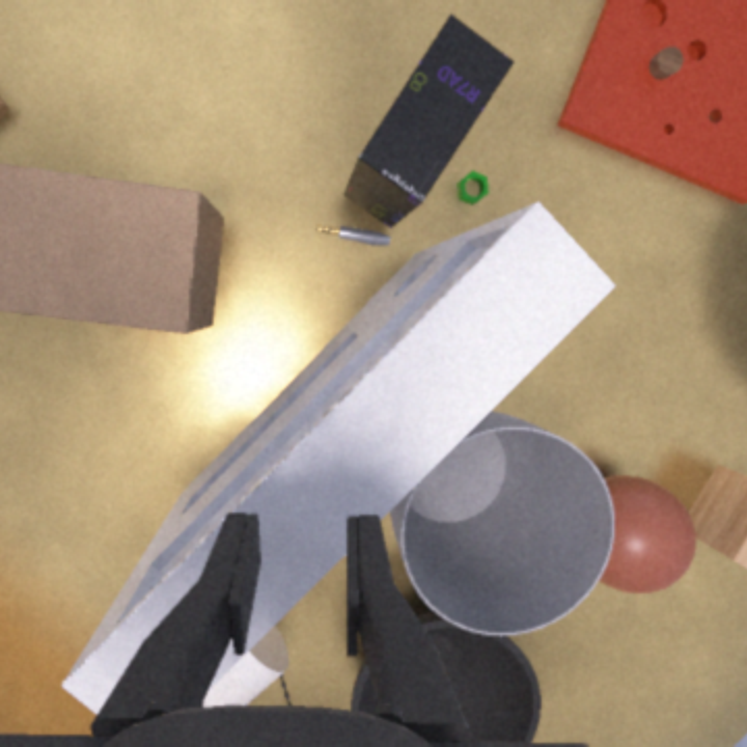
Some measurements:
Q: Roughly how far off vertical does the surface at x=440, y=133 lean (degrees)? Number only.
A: 90
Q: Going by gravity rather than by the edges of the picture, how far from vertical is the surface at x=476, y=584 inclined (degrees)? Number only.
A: 5
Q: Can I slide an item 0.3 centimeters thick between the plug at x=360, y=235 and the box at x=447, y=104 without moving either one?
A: yes
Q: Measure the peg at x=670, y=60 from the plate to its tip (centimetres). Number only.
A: 0.9
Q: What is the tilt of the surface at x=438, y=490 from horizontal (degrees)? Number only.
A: 0
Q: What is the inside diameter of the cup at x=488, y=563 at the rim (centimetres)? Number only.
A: 9.5
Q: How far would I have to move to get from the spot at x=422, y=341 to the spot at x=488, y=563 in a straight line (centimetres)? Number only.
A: 20.2
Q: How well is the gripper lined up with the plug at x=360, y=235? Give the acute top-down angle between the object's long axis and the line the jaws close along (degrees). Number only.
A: 9
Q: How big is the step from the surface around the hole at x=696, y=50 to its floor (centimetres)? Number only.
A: 0.7
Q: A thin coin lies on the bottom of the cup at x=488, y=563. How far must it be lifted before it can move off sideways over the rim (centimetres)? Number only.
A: 10.2
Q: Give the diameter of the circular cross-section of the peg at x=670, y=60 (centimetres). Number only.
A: 1.5
